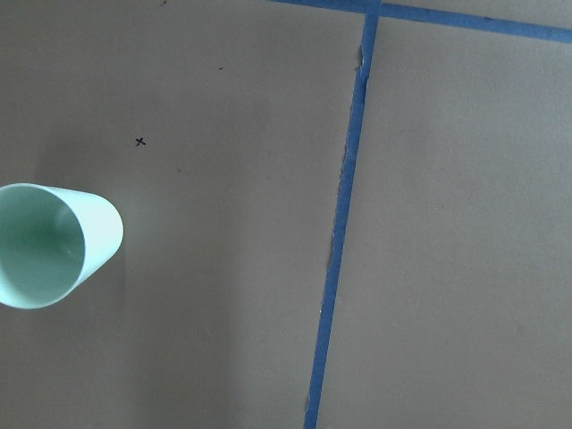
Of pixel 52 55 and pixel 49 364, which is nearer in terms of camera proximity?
pixel 52 55

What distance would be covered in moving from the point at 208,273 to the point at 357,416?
0.172 metres

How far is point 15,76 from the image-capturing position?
1.039 ft

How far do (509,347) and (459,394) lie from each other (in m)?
0.057

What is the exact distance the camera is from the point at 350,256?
1.085ft

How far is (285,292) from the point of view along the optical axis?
0.333 meters

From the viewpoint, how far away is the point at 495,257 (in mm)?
331

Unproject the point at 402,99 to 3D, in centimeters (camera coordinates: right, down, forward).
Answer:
(8.9, -8.8, 31.9)

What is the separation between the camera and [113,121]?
1.050 feet

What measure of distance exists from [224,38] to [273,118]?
70mm

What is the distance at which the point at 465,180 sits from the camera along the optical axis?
0.325 metres

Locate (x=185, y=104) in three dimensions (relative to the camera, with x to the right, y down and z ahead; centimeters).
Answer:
(-7.8, -8.4, 31.9)

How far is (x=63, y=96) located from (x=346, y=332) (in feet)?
0.952

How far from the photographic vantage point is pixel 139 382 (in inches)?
13.36

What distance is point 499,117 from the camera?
1.053 ft

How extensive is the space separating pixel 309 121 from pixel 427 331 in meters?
0.194

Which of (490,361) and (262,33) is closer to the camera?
(262,33)

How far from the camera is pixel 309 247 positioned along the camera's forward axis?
1.082 feet

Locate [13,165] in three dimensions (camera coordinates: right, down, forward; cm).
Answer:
(-21.4, -3.7, 32.3)

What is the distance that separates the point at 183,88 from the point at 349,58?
0.425 ft
